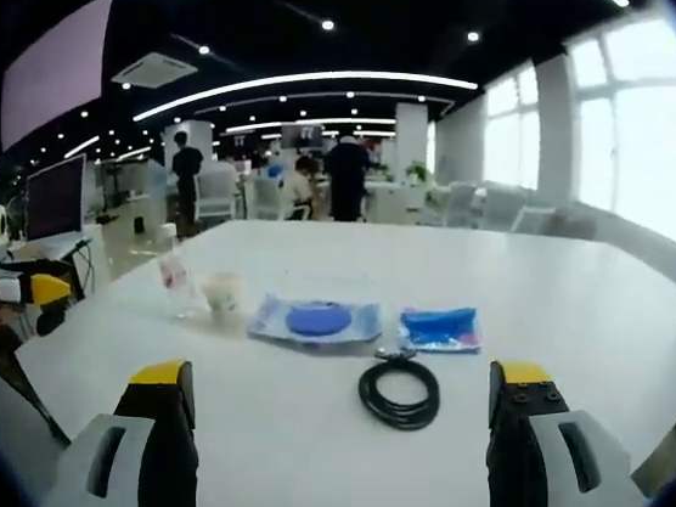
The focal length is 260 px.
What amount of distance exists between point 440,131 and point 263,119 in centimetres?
444.5

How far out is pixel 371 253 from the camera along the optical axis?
2.535 ft

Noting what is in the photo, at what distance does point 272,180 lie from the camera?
2.584m

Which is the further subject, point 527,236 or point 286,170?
point 286,170

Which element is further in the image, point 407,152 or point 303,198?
point 407,152

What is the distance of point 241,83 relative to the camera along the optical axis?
3.447m

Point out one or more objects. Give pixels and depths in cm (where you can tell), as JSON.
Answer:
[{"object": "clear packet", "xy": [315, 320]}, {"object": "blue pouch", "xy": [439, 328], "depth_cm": 37.8}]

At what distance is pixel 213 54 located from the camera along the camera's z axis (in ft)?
8.200

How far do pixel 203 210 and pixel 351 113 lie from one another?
13.622 ft

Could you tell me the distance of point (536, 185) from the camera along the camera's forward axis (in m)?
2.315

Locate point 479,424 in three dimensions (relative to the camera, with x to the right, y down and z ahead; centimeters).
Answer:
(16.4, 19.9, 21.6)

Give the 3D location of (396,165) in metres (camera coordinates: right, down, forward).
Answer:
(1.301, -1.931, 5.364)

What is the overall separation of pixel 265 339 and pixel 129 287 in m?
0.456

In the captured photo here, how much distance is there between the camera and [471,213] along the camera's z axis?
2564mm

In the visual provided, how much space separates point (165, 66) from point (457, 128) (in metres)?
5.468

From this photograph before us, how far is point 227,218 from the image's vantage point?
2762 mm

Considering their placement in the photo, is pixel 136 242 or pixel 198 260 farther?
pixel 136 242

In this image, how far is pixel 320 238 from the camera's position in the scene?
3.043ft
